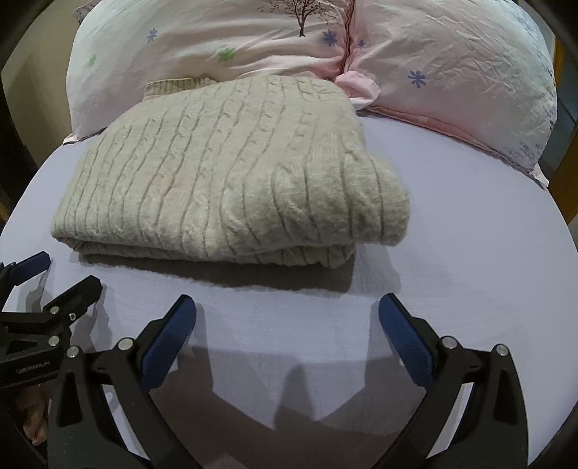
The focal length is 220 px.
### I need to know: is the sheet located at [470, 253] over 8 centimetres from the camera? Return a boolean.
True

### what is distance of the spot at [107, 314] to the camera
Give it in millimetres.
95 millimetres.

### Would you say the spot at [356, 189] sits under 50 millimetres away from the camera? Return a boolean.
False

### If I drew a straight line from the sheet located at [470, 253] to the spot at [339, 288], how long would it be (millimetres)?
106 millimetres.

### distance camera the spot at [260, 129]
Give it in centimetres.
12 centimetres.

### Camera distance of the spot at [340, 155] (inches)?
3 inches.

